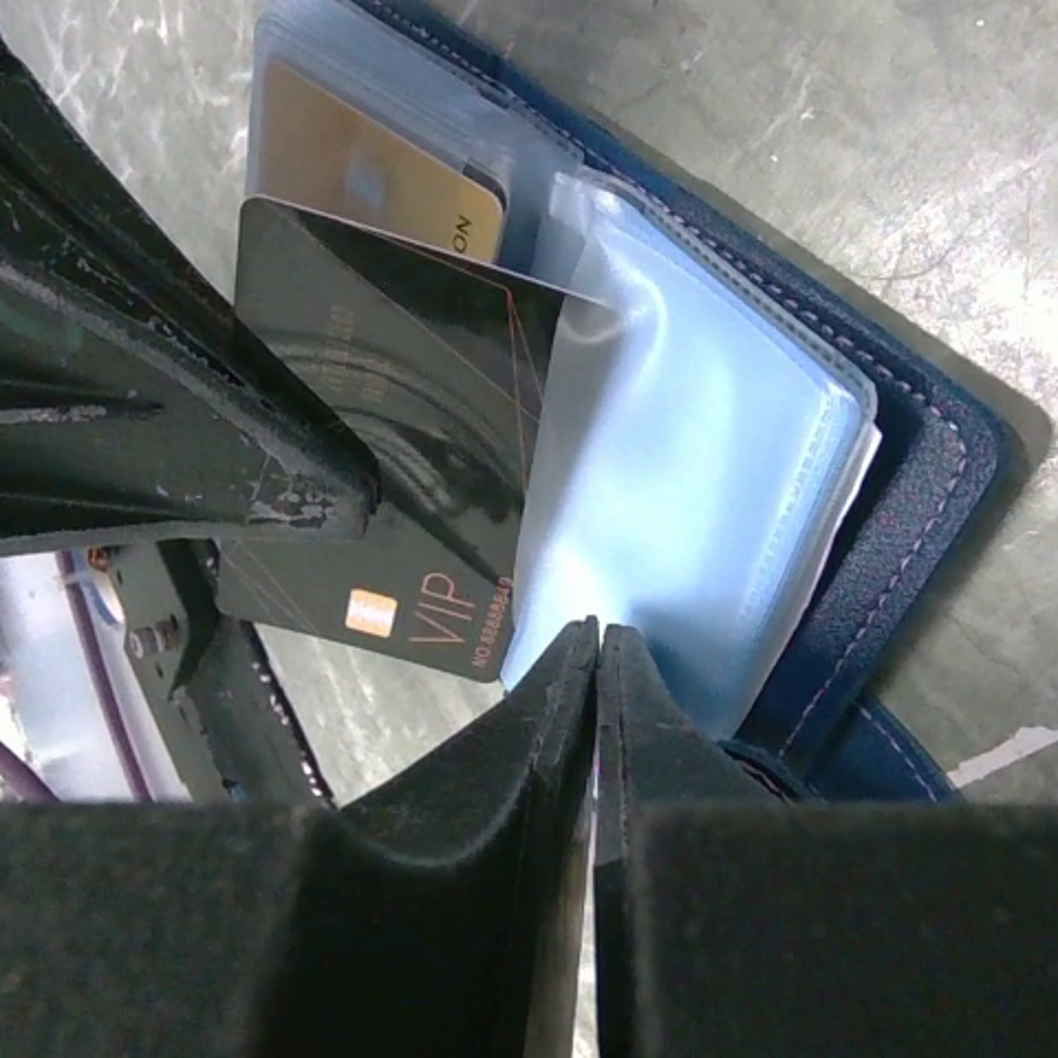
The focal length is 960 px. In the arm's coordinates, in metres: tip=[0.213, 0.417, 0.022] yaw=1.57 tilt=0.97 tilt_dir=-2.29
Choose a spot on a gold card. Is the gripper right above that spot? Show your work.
Gold card: at (336, 164)
Where the gripper would land: (645, 627)
Gap right in the image ≈ -0.044 m
Gap up in the image ≈ 0.072 m
Image right, in the arm's axes = (cos(yaw), sin(yaw)) = (cos(1.57), sin(1.57)) = (0.001, 1.000)
Image up, in the arm's axes = (-sin(yaw), cos(yaw)) = (-1.000, 0.001)
Move = gap right × image right + gap up × image up = -0.044 × (0.001, 1.000) + 0.072 × (-1.000, 0.001) = (-0.072, -0.044) m
Goal = tip + move = (0.213, 0.417) + (-0.072, -0.044) = (0.141, 0.373) m
Length of the move = √((-0.072)² + (-0.044)²) = 0.084 m
Lined up (within 0.02 m)? 0.084 ≥ 0.02, so no
